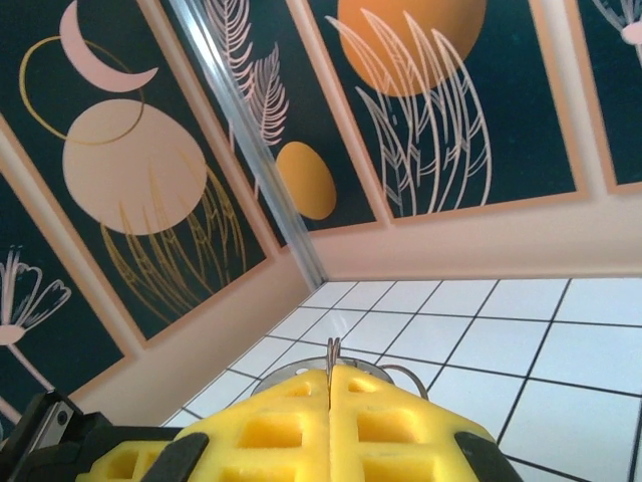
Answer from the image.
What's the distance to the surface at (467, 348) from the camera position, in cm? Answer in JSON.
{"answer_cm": 50.6}

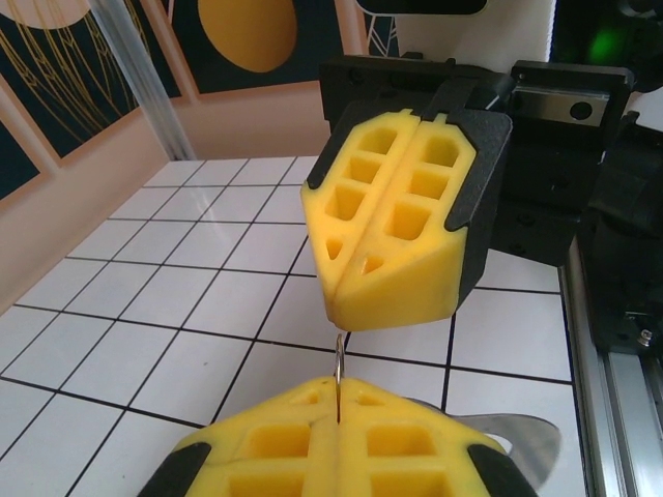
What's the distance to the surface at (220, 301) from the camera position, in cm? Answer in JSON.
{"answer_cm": 49.5}

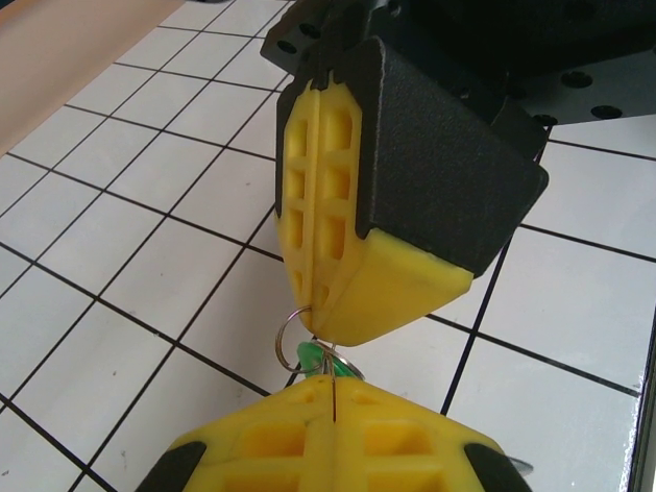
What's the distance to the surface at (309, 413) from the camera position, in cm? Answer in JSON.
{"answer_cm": 7.4}

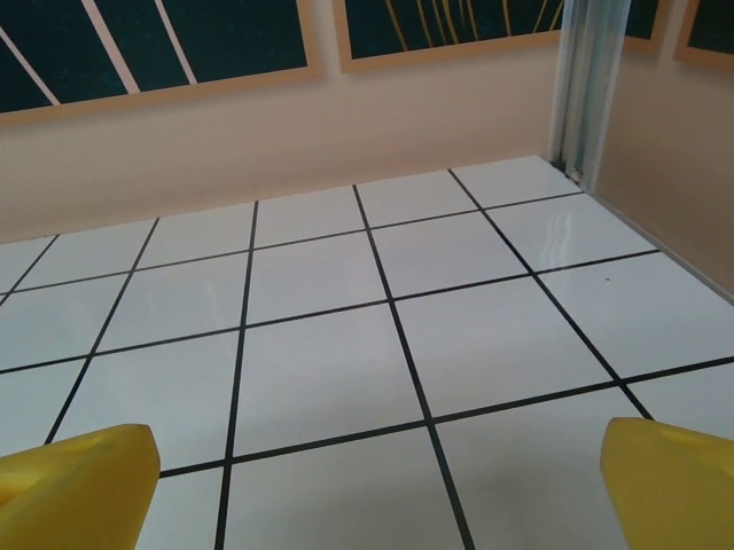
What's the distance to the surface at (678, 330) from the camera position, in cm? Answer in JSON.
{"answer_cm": 25.4}

